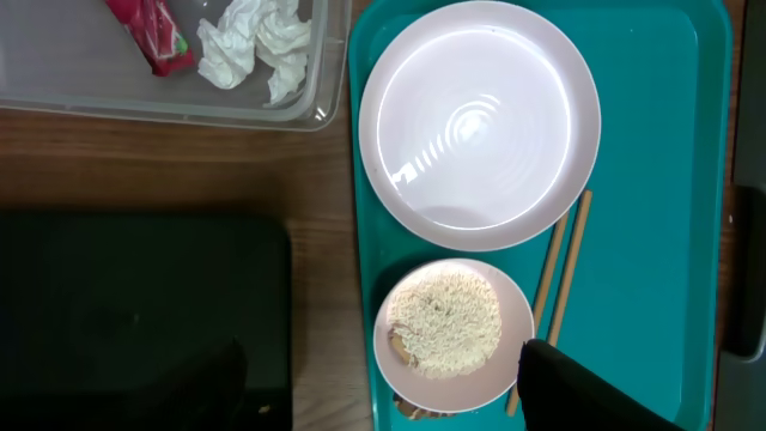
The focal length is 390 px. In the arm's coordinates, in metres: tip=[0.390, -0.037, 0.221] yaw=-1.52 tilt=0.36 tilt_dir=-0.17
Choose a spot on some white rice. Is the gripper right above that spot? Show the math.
White rice: at (445, 307)
Spot straight below the gripper: (360, 231)
Error right in the picture ~ 0.069 m
Error up in the picture ~ -0.060 m
Picture right, in the arm's axes = (cos(yaw), sin(yaw)) = (cos(-1.52), sin(-1.52)) = (0.051, -0.999)
Picture up, in the arm's axes = (-sin(yaw), cos(yaw)) = (0.999, 0.051)
Move = error right * picture right + error up * picture up = 0.069 * (0.051, -0.999) + (-0.060) * (0.999, 0.051) = (-0.056, -0.072) m
New position = tip + move = (0.390, -0.037) + (-0.056, -0.072) = (0.334, -0.109) m
Length of the move = sqrt((-0.056)**2 + (-0.072)**2) = 0.091 m
Lined up (within 0.02 m)? 0.091 >= 0.02, so no
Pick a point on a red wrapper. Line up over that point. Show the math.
Red wrapper: at (152, 22)
Spot straight below the gripper: (360, 231)
Error right in the picture ~ -0.140 m
Error up in the picture ~ 0.144 m
Picture right, in the arm's axes = (cos(yaw), sin(yaw)) = (cos(-1.52), sin(-1.52)) = (0.051, -0.999)
Picture up, in the arm's axes = (-sin(yaw), cos(yaw)) = (0.999, 0.051)
Move = error right * picture right + error up * picture up = -0.140 * (0.051, -0.999) + 0.144 * (0.999, 0.051) = (0.137, 0.147) m
New position = tip + move = (0.390, -0.037) + (0.137, 0.147) = (0.527, 0.110) m
Length of the move = sqrt(0.137**2 + 0.147**2) = 0.201 m
Lined up before the move (within 0.02 m)? 0.201 >= 0.02, so no
